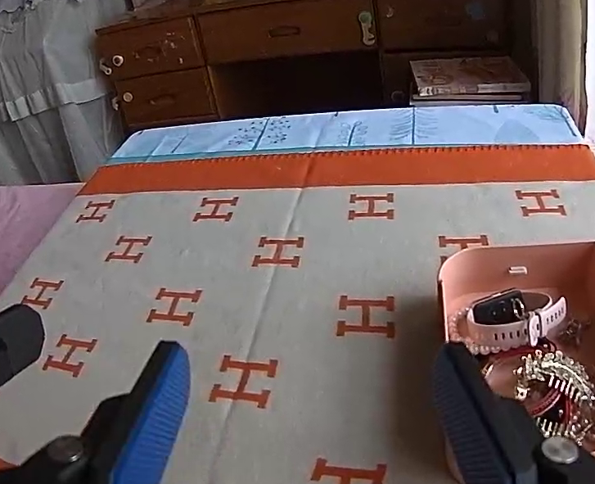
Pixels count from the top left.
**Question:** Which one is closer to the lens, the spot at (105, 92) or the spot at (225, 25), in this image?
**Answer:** spot at (225, 25)

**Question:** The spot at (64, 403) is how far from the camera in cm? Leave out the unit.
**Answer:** 37.4

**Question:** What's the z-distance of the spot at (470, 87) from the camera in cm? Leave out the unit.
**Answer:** 94.6

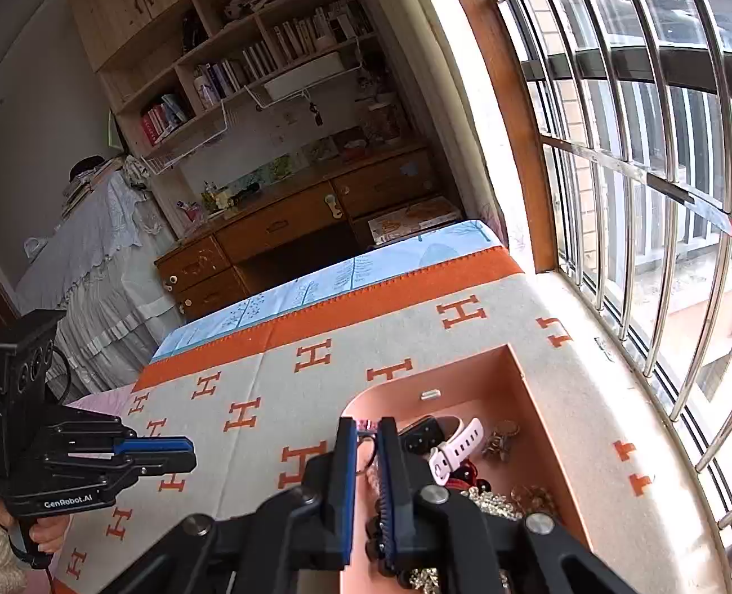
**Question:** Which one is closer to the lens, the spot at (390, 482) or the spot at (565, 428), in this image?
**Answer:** spot at (390, 482)

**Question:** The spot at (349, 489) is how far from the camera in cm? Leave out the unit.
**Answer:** 7.9

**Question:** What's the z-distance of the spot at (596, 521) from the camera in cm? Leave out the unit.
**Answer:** 14.0

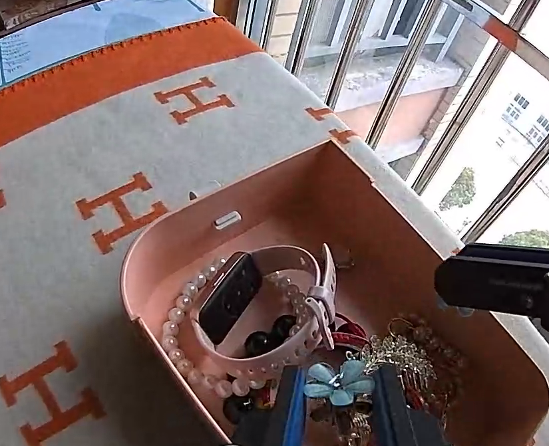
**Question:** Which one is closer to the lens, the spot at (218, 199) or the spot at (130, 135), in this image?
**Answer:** spot at (218, 199)

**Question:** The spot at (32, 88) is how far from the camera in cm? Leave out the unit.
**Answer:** 29.1

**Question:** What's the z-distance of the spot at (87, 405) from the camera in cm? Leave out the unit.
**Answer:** 16.5

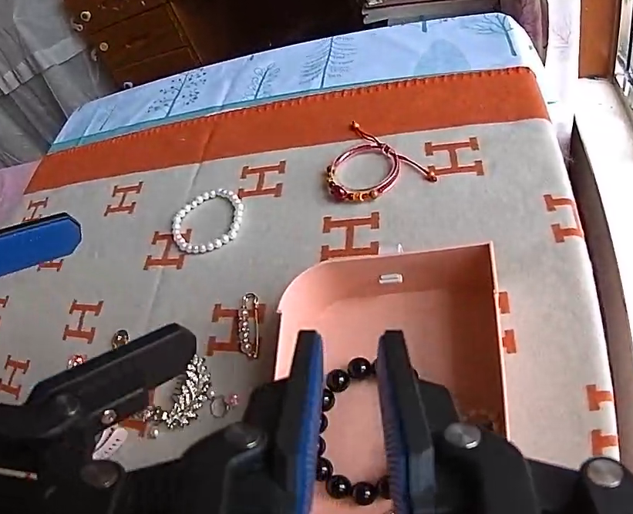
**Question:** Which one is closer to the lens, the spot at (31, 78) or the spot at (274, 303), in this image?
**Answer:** spot at (274, 303)

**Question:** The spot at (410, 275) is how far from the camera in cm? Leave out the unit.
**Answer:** 30.2

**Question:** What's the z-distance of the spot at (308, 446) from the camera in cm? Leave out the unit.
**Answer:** 8.1

